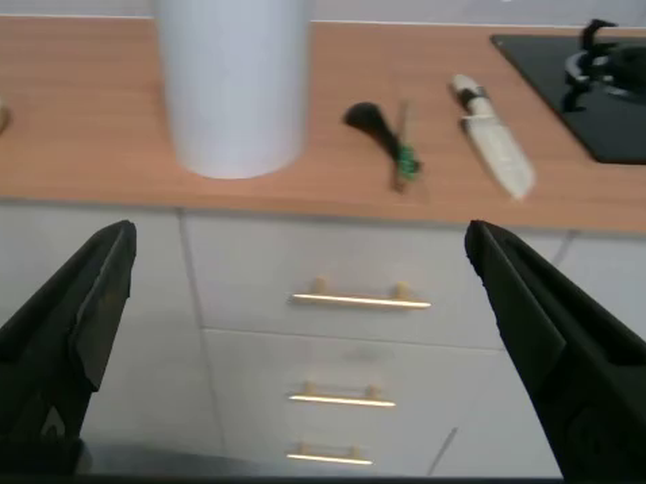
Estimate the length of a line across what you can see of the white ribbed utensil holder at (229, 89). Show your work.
Real size ≈ 12.7 cm
Opposite edges: (164, 89), (307, 89)
Size in pixels = 307 - 164 = 143 px
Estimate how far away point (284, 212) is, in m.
0.396
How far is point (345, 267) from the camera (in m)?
0.458
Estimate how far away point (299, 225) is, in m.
0.422
